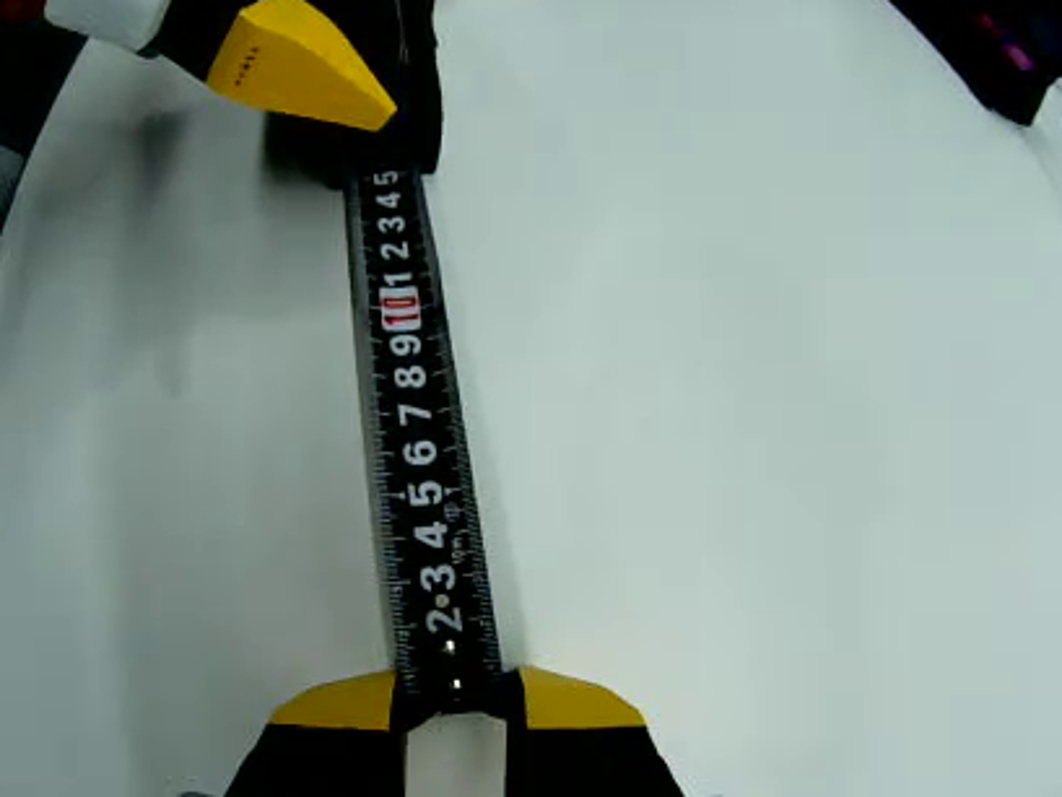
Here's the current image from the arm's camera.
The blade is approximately 20 mm in width.
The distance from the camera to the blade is 126 mm.
